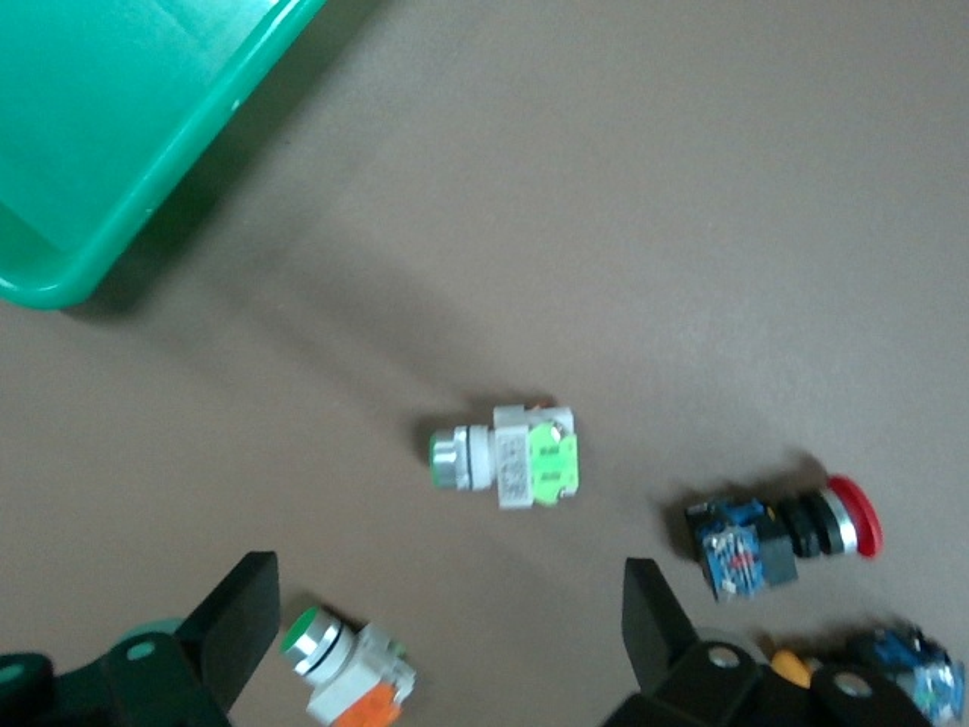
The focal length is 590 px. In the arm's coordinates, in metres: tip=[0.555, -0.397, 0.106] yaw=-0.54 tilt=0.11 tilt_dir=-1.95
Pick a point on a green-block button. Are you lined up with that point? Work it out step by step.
Green-block button: at (507, 455)
Spot straight below the gripper: (461, 477)
Error right in the image ≈ 0.020 m
Error up in the image ≈ 0.010 m
Image right, in the arm's axes = (cos(yaw), sin(yaw)) = (cos(-0.54), sin(-0.54)) = (0.858, -0.514)
Image up, in the arm's axes = (-sin(yaw), cos(yaw)) = (0.514, 0.858)
Move = error right × image right + error up × image up = 0.020 × (0.858, -0.514) + 0.010 × (0.514, 0.858) = (0.022, -0.002) m
Target = tip + move = (0.555, -0.397) + (0.022, -0.002) = (0.577, -0.399) m
Length of the move = √(0.022² + (-0.002)²) = 0.022 m
Lined up (within 0.02 m)? 0.022 ≥ 0.02, so no
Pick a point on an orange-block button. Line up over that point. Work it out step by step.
Orange-block button: at (348, 667)
Spot straight below the gripper: (461, 477)
Error right in the image ≈ -0.056 m
Error up in the image ≈ -0.095 m
Image right, in the arm's axes = (cos(yaw), sin(yaw)) = (cos(-0.54), sin(-0.54)) = (0.858, -0.514)
Image up, in the arm's axes = (-sin(yaw), cos(yaw)) = (0.514, 0.858)
Move = error right × image right + error up × image up = -0.056 × (0.858, -0.514) + (-0.095) × (0.514, 0.858) = (-0.097, -0.053) m
Target = tip + move = (0.555, -0.397) + (-0.097, -0.053) = (0.458, -0.450) m
Length of the move = √((-0.097)² + (-0.053)²) = 0.111 m
Lined up before the move (within 0.02 m)? 0.111 ≥ 0.02, so no
